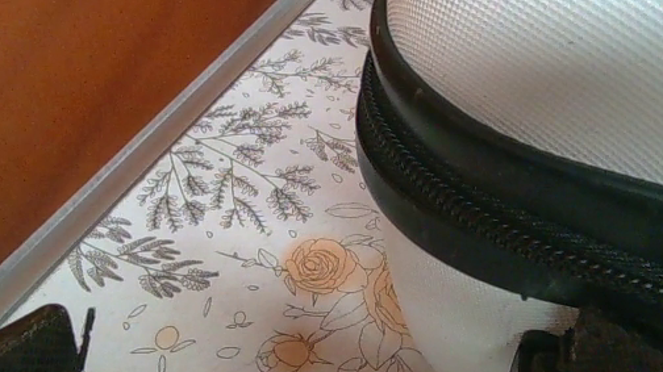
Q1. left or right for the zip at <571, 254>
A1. Right, judging by the image.

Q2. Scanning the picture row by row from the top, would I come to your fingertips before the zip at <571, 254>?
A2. No.

